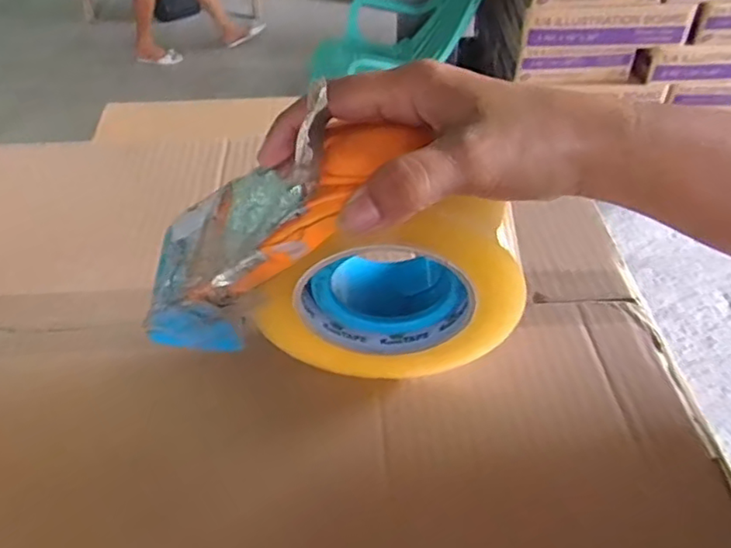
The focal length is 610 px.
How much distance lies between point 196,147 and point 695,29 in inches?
81.25

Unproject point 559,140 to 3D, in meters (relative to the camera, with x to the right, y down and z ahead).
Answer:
(0.072, -0.050, 0.225)

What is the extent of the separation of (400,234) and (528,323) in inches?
5.50

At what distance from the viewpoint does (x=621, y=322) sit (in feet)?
1.12

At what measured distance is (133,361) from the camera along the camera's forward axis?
1.078 feet

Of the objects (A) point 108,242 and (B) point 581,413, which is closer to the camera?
(B) point 581,413

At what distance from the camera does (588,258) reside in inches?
15.00

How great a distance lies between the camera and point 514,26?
205.9 cm

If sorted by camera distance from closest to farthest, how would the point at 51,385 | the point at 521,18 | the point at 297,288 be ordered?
1. the point at 297,288
2. the point at 51,385
3. the point at 521,18

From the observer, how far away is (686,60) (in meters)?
2.12

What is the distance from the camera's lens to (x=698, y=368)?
75.94 inches

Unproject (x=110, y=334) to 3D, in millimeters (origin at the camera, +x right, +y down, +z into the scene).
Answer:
(-144, 34, 343)

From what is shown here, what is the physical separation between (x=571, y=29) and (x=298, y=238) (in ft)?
6.53

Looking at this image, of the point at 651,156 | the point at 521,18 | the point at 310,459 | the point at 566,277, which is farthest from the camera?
the point at 521,18

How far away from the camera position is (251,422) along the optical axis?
0.30m

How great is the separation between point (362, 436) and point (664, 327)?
6.729 feet

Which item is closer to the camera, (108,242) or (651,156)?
(651,156)

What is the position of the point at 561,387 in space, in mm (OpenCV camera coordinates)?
(102, 59, 316)

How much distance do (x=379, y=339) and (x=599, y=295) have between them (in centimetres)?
14.4

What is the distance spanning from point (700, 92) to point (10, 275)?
2.35m

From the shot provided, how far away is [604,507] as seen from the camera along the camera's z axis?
278 mm

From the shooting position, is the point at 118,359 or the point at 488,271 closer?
the point at 488,271

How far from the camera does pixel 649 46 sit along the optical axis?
200.3cm
